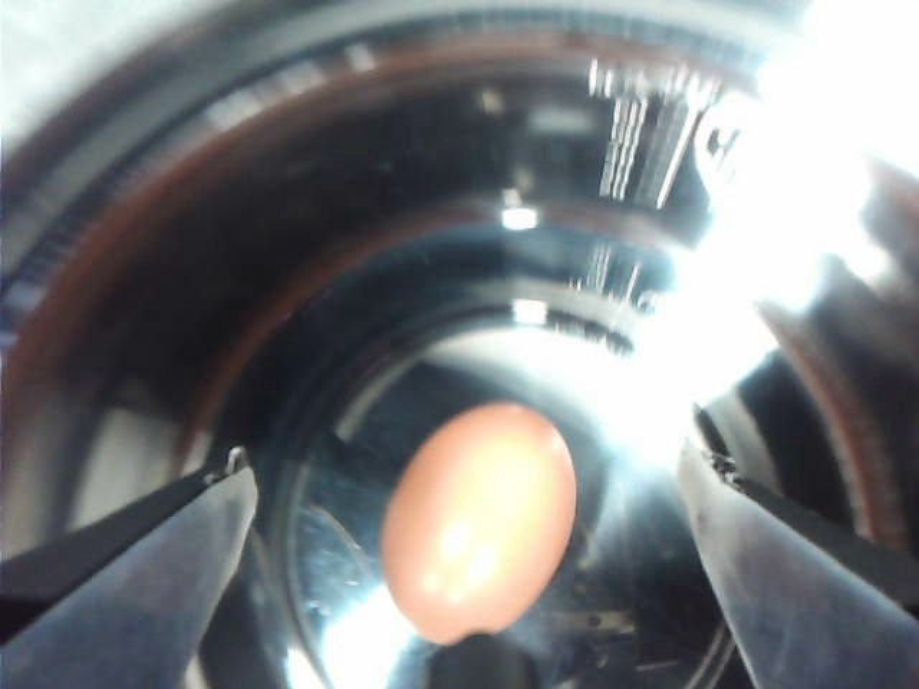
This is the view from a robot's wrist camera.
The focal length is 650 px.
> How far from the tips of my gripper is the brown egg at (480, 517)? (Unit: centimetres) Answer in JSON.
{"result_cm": 1.2}
